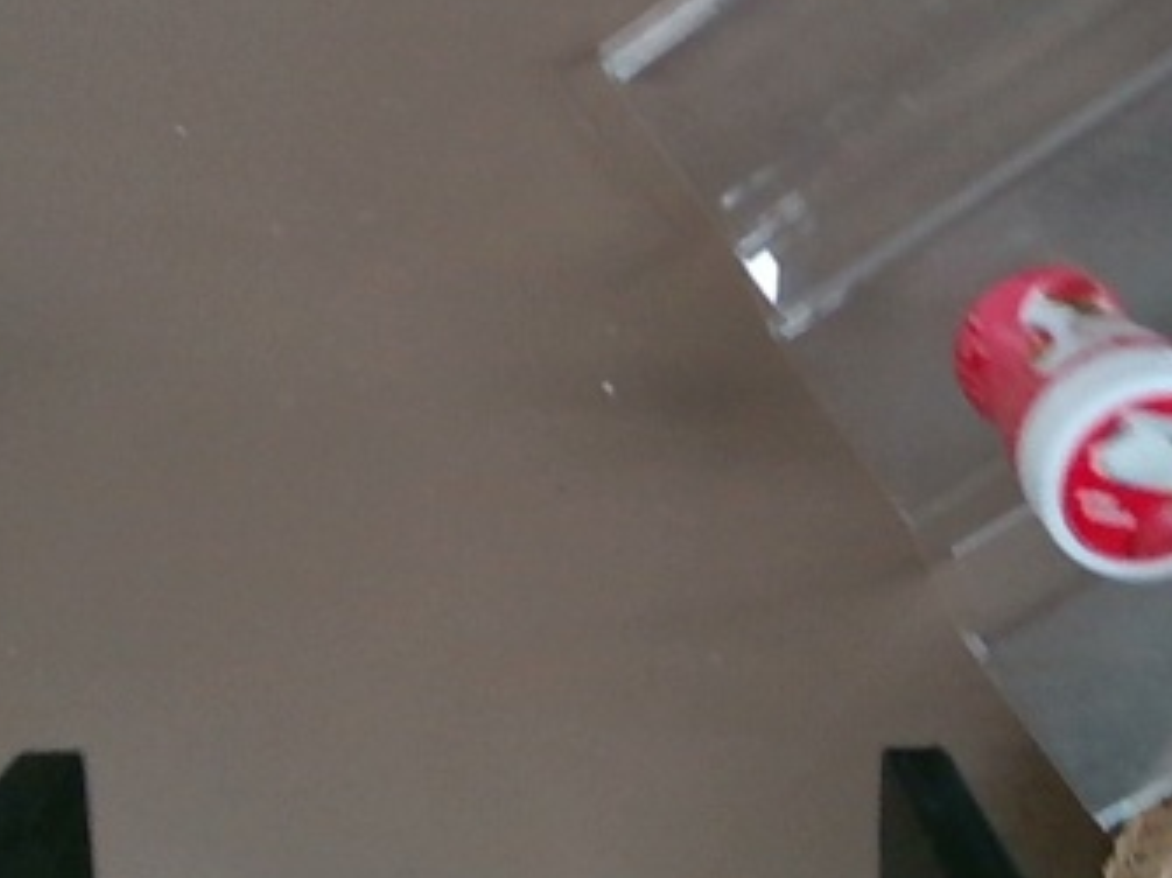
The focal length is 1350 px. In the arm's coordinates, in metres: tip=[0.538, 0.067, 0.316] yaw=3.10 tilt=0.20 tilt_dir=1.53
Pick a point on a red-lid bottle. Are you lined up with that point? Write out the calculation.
Red-lid bottle: pixel (1114, 432)
Going straight down, the gripper lands at: (547, 146)
Error right in the picture ≈ 0.133 m
Error up in the picture ≈ -0.032 m
Picture right, in the arm's axes = (cos(yaw), sin(yaw)) = (cos(3.10), sin(3.10)) = (-0.999, 0.042)
Picture up, in the arm's axes = (-sin(yaw), cos(yaw)) = (-0.042, -0.999)
Move = error right × picture right + error up × picture up = 0.133 × (-0.999, 0.042) + (-0.032) × (-0.042, -0.999) = (-0.132, 0.038) m
Target = tip + move = (0.538, 0.067) + (-0.132, 0.038) = (0.406, 0.105) m
Distance to move = √((-0.132)² + 0.038²) = 0.137 m
Lined up (within 0.02 m)? 0.137 ≥ 0.02, so no
